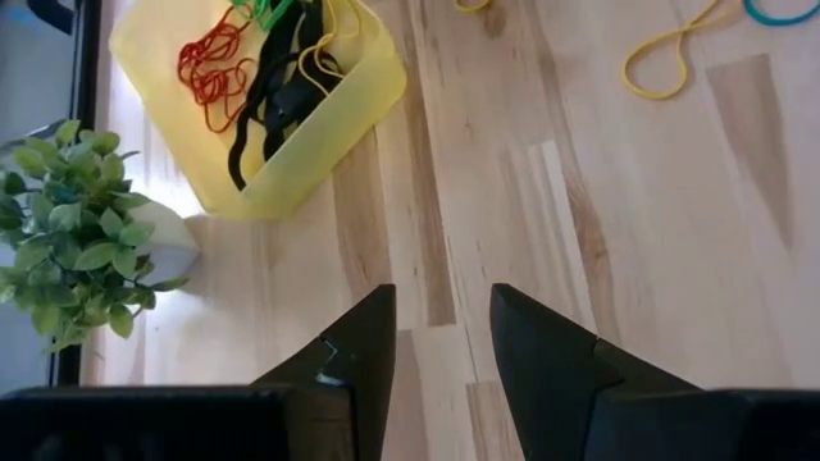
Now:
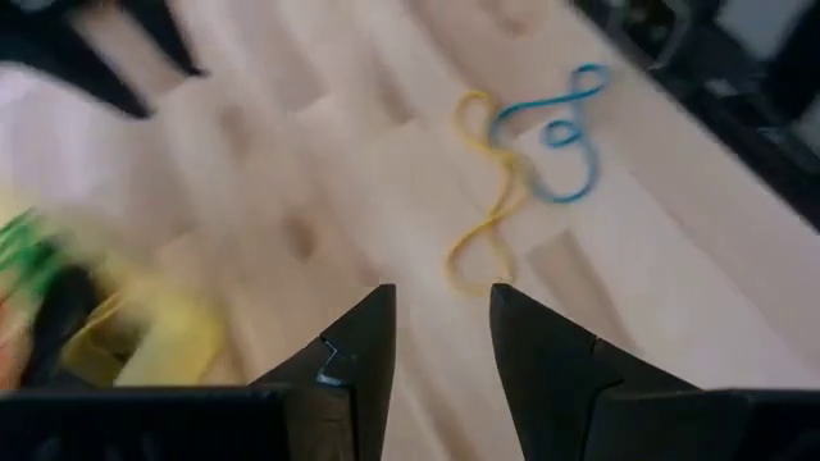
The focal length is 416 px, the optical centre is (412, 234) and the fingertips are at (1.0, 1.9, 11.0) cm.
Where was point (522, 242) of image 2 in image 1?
[708, 57]
